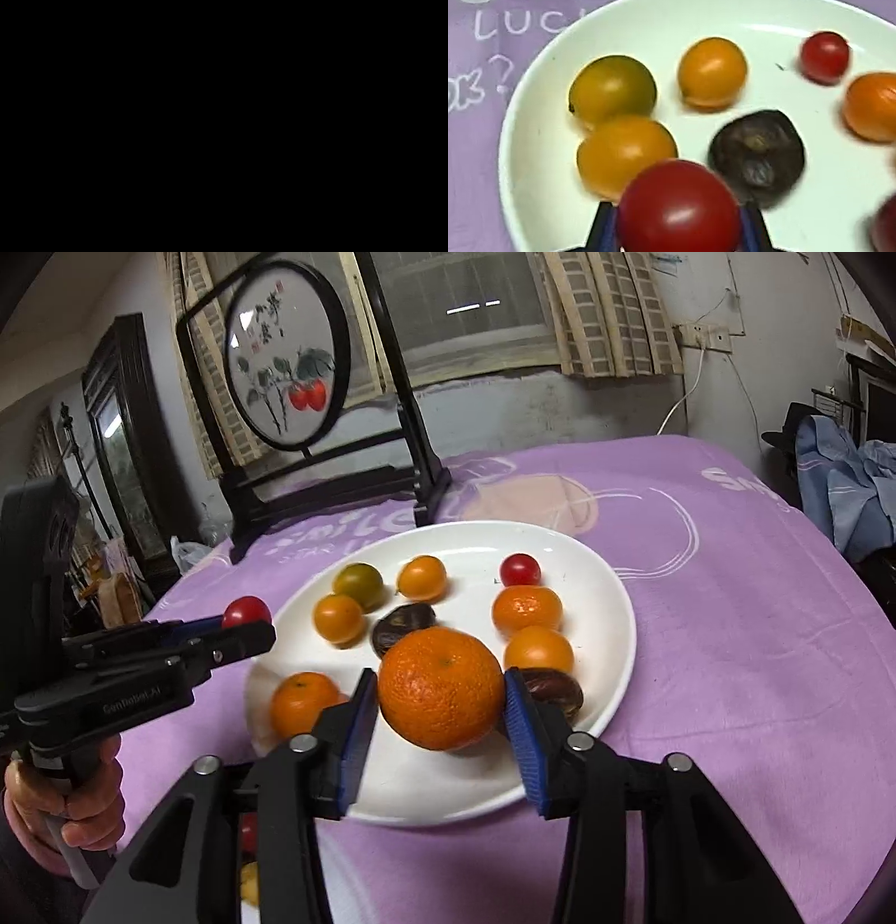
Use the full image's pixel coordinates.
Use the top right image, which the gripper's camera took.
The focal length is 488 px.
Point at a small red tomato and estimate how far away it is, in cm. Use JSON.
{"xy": [825, 57], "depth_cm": 26.6}
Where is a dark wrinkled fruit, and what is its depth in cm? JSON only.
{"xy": [757, 158], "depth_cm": 20.4}
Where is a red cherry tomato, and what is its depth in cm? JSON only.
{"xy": [678, 222], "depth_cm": 10.9}
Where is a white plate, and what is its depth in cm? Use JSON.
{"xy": [550, 222], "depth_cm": 18.1}
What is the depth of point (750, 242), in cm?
10.5
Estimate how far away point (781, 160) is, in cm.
20.5
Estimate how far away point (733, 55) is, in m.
0.24
